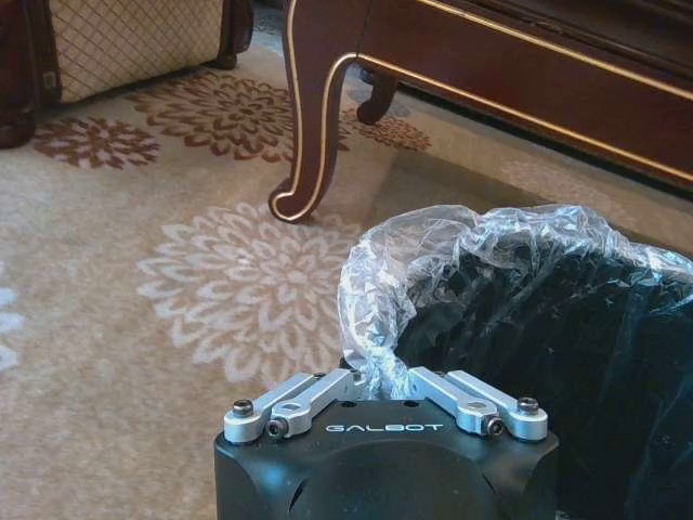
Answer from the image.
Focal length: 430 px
As far as I can tell, the surface at (614, 125) is 0.586 m from the camera.
As far as I can tell, the surface at (275, 368) is 0.538 m from the camera.
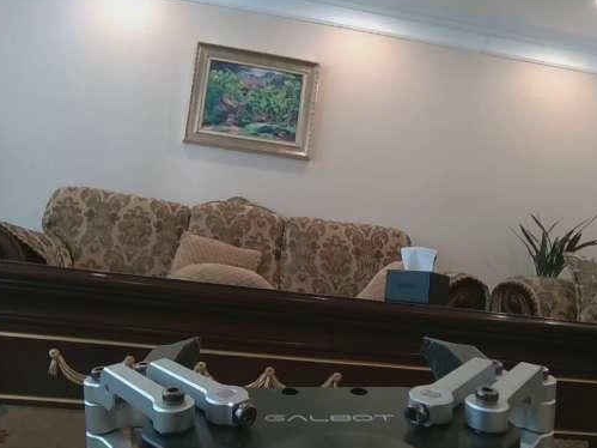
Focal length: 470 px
As far as I can tell, the framed landscape painting at (250, 100) is 3.020 m from the camera.
As far as I can tell, the surface at (150, 232) is 2.508 m from the camera.
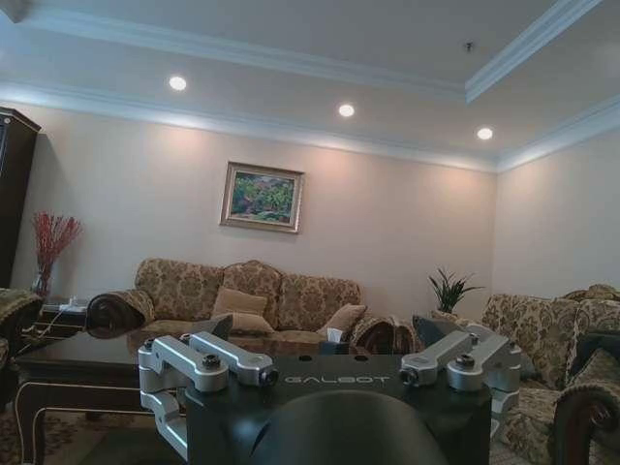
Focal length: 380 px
As far as I can tell, the table at (69, 360) is 1.491 m from the camera.
As far as I can tell, the surface at (176, 124) is 3.821 m from the camera.
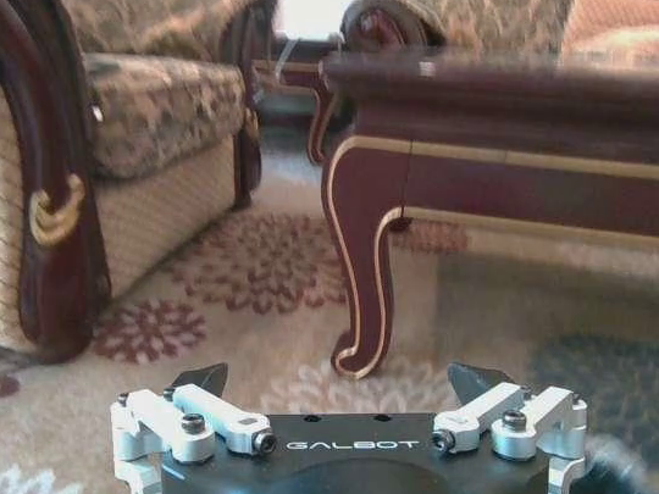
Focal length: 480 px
As far as I can tell, the armchair at (66, 148) is 0.724 m from the camera.
As far as I can tell, the curved table leg at (361, 261) is 0.747 m from the camera.
